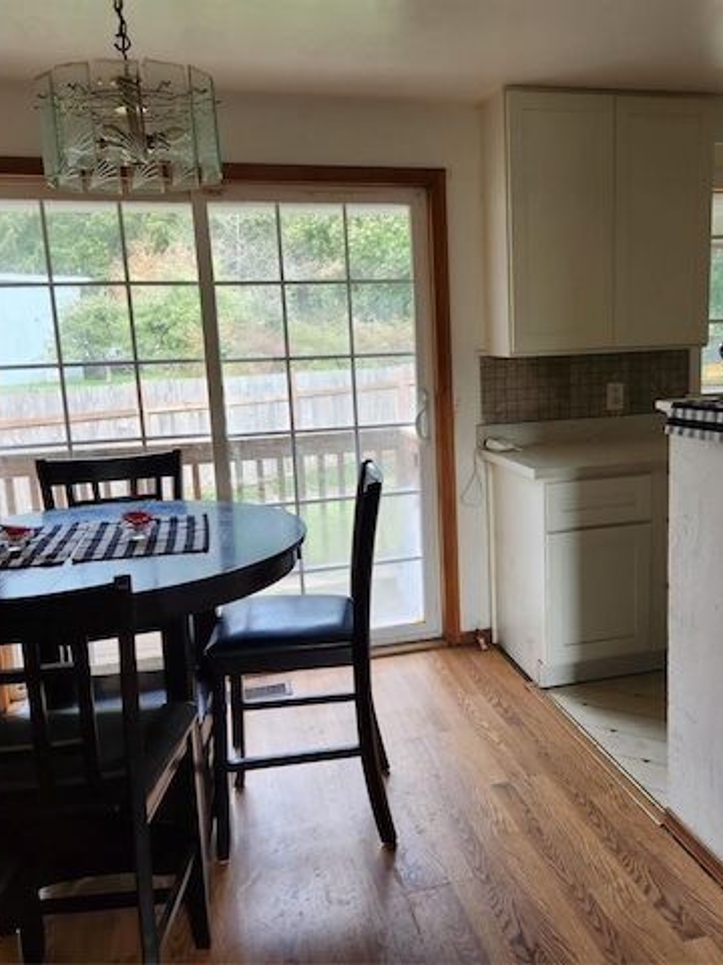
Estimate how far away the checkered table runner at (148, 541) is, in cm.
204.7
